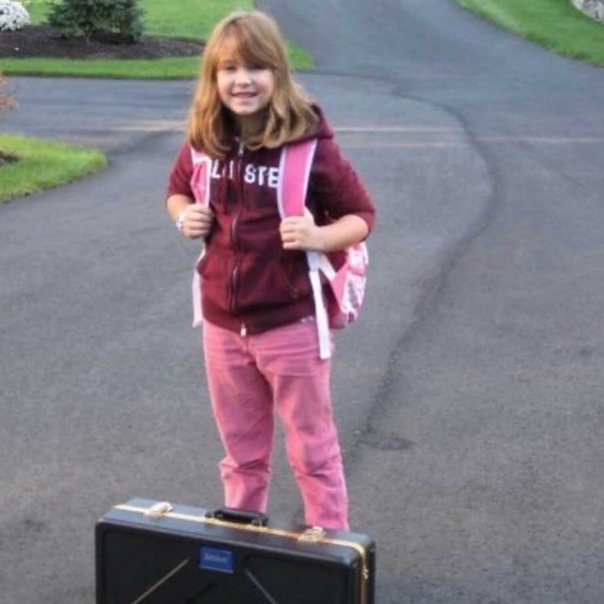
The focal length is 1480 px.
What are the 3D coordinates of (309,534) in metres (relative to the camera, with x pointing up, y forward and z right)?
(-0.61, 3.90, 0.02)

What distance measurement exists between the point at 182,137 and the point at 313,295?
12206 millimetres

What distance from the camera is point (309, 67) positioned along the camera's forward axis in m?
25.7

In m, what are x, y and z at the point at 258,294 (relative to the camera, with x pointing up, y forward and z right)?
(0.02, 4.04, -0.12)

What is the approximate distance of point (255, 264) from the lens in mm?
4045

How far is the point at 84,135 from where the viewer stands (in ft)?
53.0

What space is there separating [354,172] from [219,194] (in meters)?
0.40

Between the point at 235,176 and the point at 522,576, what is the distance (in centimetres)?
157

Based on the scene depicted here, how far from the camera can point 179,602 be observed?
4.01 metres

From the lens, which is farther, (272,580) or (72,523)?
(72,523)

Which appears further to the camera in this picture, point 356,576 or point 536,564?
point 536,564

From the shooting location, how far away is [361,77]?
78.4ft

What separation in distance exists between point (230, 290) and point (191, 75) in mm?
20090

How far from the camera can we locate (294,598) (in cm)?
386

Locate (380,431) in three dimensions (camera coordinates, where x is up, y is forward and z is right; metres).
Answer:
(-0.53, 6.00, 0.32)

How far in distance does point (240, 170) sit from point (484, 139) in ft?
39.4

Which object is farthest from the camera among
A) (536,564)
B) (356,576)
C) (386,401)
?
(386,401)

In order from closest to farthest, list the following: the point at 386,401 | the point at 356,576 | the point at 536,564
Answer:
the point at 356,576 < the point at 536,564 < the point at 386,401

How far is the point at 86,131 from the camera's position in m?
16.5

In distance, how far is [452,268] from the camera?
927cm

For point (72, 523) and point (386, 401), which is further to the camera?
point (386, 401)

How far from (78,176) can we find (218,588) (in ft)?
30.4

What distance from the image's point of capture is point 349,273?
13.7 feet
